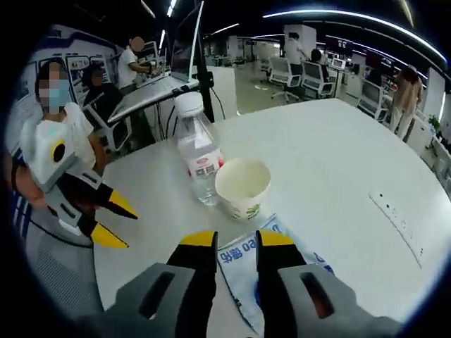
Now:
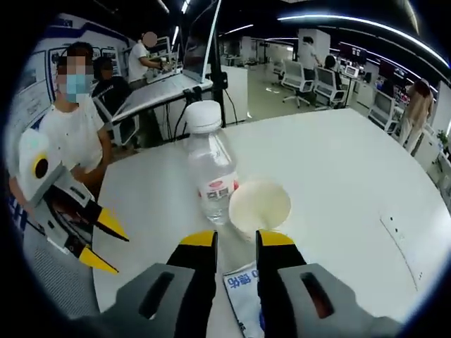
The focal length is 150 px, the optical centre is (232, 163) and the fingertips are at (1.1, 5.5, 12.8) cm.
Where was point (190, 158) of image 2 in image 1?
[181, 141]
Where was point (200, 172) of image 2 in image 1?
[188, 152]
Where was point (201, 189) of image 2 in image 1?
[190, 166]
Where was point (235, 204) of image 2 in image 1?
[221, 180]
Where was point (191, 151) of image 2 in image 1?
[182, 135]
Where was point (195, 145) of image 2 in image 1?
[185, 129]
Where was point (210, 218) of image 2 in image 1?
[202, 200]
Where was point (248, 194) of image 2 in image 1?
[232, 170]
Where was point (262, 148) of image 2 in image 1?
[248, 137]
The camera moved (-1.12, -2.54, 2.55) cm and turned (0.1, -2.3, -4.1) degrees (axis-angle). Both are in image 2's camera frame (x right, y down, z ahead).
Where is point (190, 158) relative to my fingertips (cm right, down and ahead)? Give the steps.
In image 1: (181, 141)
Lens distortion: too large to triangulate
Depth ≈ 14.4 cm
Right of the camera ≈ -4.2 cm
Down from the camera ≈ -0.5 cm
Offset = (right, down, depth) - fingertips = (-4.2, -0.5, 14.4) - (1.1, 5.5, 12.8) = (-5.3, -6.0, 1.6) cm
Between the fingers? no
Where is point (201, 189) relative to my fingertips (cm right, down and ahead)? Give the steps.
In image 1: (190, 166)
Lens distortion: small
Corrected for the turn = (190, 166) rotated by (-0.1, 2.3, 4.1) degrees = (196, 163)
Disparity in y = 163 - 189 = -26 px
Pixels from centre = 163 - 163 = 0 px
Depth = (focal length * move down - pixels from centre * move ahead) / disparity = (150 * (-2.54) - 0 * 2.55) / (-26) = (-381 - 0) / (-26) = -381 / (-26) = 14.7 cm
Right of the camera ≈ -3.2 cm
Down from the camera ≈ 2.5 cm
Offset = (right, down, depth) - fingertips = (-3.2, 2.5, 14.7) - (1.1, 5.5, 12.8) = (-4.3, -3.0, 1.9) cm
Between the fingers? no
